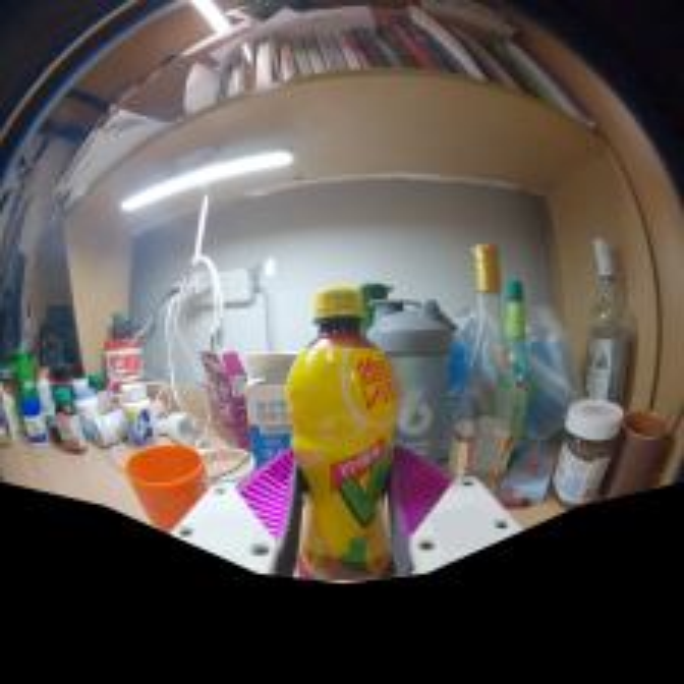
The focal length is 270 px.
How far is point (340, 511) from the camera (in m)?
0.102
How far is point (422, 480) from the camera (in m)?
0.096
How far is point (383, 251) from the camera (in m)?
0.547
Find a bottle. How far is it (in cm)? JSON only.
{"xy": [343, 392], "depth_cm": 9.7}
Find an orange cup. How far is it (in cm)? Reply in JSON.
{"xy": [163, 471], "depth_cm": 18.4}
